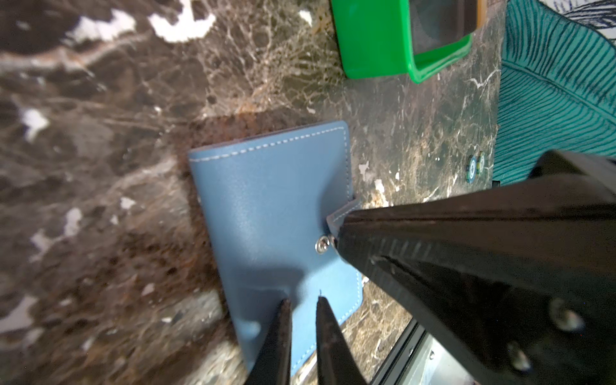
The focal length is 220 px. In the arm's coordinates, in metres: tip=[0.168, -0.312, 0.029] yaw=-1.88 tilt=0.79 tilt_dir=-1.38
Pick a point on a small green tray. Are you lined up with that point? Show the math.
Small green tray: at (373, 24)
Spot straight below the gripper: (293, 305)
Error right in the image ≈ 0.034 m
Error up in the image ≈ 0.116 m
Image right, in the arm's axes = (cos(yaw), sin(yaw)) = (cos(-1.88), sin(-1.88)) = (-0.304, -0.953)
Image up, in the arm's axes = (-sin(yaw), cos(yaw)) = (0.953, -0.304)
Move = error right × image right + error up × image up = 0.034 × (-0.304, -0.953) + 0.116 × (0.953, -0.304) = (0.100, -0.068) m
Goal = tip + move = (0.168, -0.312) + (0.100, -0.068) = (0.268, -0.380) m
Distance to move = √(0.100² + (-0.068)²) = 0.121 m
Lined up (within 0.02 m)? 0.121 ≥ 0.02, so no
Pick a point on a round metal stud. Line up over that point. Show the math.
Round metal stud: at (321, 245)
Spot straight below the gripper: (293, 305)
Error right in the image ≈ 0.016 m
Error up in the image ≈ 0.023 m
Image right, in the arm's axes = (cos(yaw), sin(yaw)) = (cos(-1.88), sin(-1.88)) = (-0.304, -0.953)
Image up, in the arm's axes = (-sin(yaw), cos(yaw)) = (0.953, -0.304)
Move = error right × image right + error up × image up = 0.016 × (-0.304, -0.953) + 0.023 × (0.953, -0.304) = (0.017, -0.022) m
Goal = tip + move = (0.168, -0.312) + (0.017, -0.022) = (0.185, -0.334) m
Distance to move = √(0.017² + (-0.022)²) = 0.028 m
Lined up before the move (within 0.02 m)? 0.028 ≥ 0.02, so no
